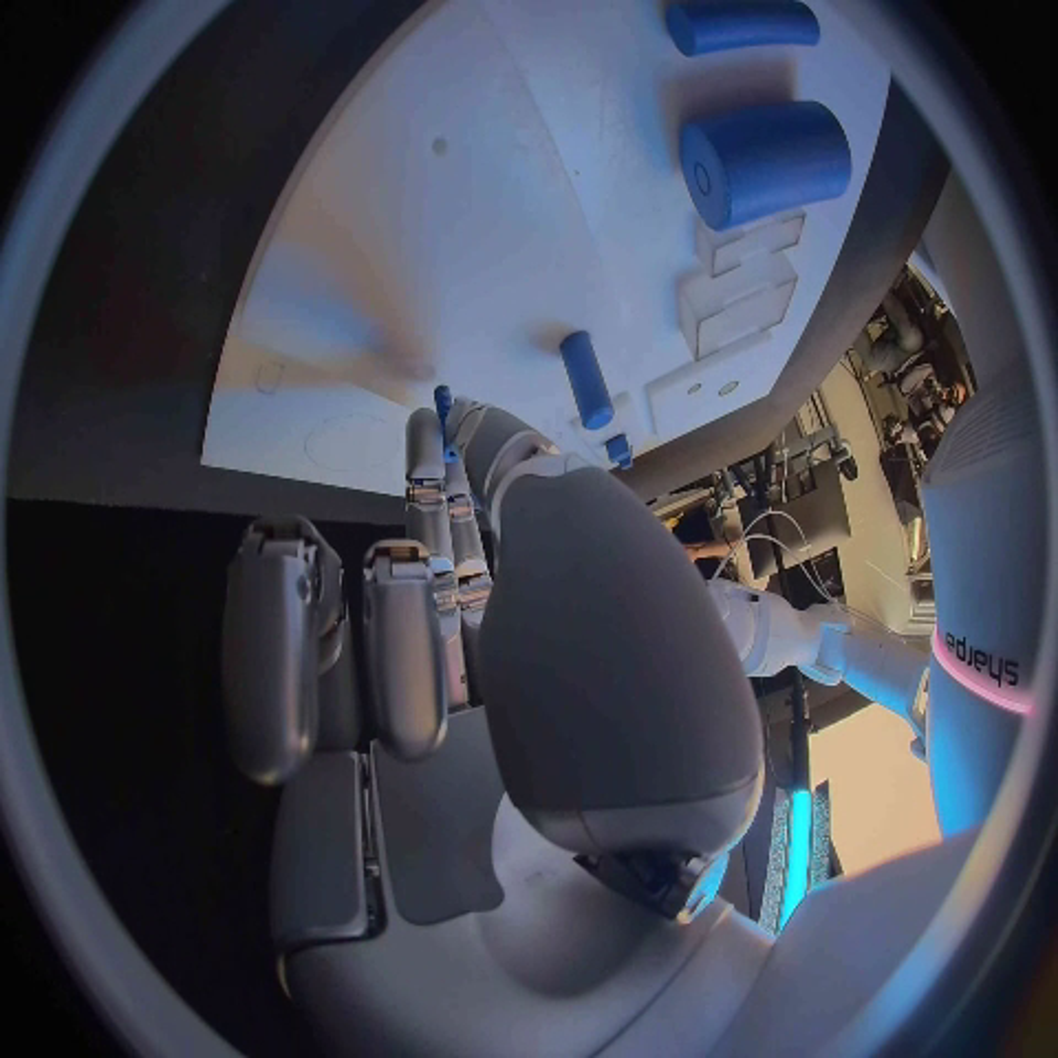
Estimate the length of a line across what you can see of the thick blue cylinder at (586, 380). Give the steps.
Physical size ≈ 4.0 cm
Edges: (573, 333), (600, 426)
Apparent size = √((600 − 573)² + (426 − 333)²) = 97 px
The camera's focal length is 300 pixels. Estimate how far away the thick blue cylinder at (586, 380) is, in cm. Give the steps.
Depth = focal length × physical size / apparent size = 300 × 4.0 / 97 = 12.4 cm
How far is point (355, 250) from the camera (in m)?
0.071
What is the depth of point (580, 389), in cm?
12.8
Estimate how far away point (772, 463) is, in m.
0.661
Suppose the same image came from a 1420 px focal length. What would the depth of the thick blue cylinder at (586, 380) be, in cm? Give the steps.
Depth = focal length × physical size / apparent size = 1420 × 4.0 / 97 = 58.6 cm
